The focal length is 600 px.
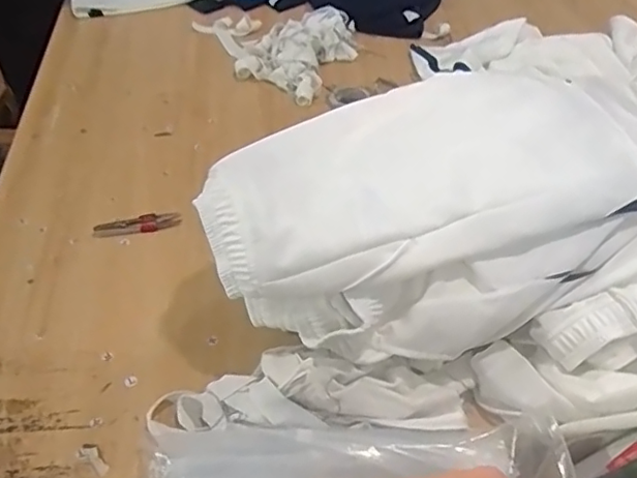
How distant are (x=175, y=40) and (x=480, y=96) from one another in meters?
0.579

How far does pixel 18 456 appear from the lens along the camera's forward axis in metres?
0.530

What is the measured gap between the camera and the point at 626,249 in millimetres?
578

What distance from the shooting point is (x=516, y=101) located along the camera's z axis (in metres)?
0.648

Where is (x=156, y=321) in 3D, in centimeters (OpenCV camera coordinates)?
(-17.4, 8.9, 64.6)

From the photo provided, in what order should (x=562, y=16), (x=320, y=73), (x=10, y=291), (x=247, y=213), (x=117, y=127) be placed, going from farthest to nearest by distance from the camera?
(x=562, y=16) → (x=320, y=73) → (x=117, y=127) → (x=10, y=291) → (x=247, y=213)

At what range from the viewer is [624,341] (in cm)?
55.6

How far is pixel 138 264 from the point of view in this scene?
0.697 metres

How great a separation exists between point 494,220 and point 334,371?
0.199 meters

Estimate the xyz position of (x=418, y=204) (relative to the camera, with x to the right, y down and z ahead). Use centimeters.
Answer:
(9.1, -3.1, 54.5)

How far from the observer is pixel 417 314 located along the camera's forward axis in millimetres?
541

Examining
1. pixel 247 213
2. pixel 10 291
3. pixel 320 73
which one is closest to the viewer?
pixel 247 213

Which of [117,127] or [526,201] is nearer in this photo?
[526,201]

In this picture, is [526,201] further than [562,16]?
No

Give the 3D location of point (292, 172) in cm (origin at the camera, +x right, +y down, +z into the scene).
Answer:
(-2.5, -6.4, 57.8)

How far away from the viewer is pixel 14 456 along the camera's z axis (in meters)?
0.530

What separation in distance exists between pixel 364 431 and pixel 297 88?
570 mm

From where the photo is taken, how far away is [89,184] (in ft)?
2.594

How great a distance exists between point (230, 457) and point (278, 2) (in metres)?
0.908

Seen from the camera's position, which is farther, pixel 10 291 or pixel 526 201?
pixel 10 291

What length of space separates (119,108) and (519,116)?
1.911 feet

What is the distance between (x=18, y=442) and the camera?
54.0 centimetres

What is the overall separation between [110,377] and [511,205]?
417 millimetres
